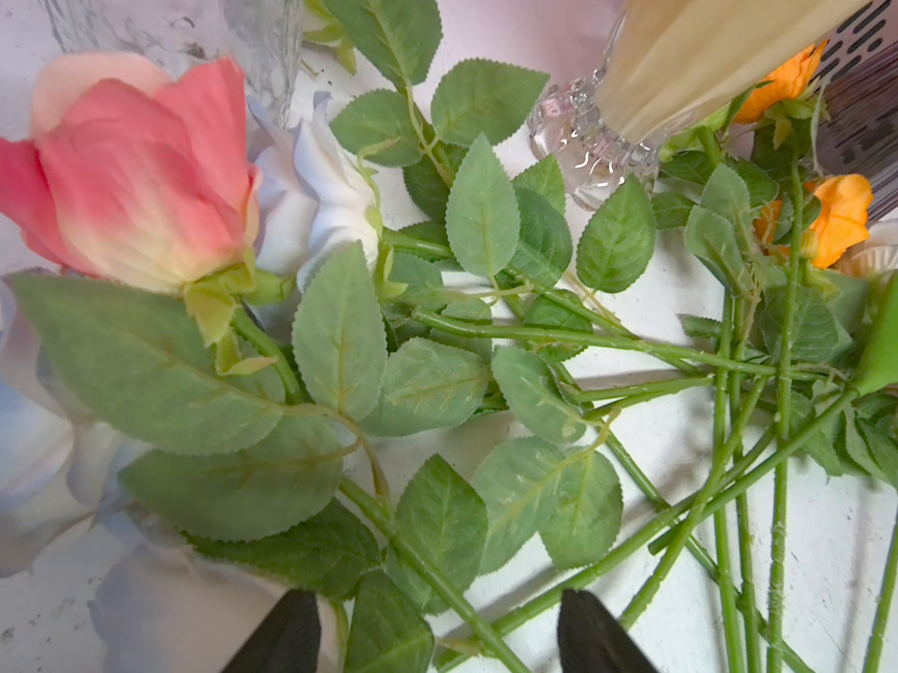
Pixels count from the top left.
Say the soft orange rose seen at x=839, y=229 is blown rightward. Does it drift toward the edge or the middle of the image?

The edge.

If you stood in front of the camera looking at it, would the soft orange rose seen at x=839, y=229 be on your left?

Yes.

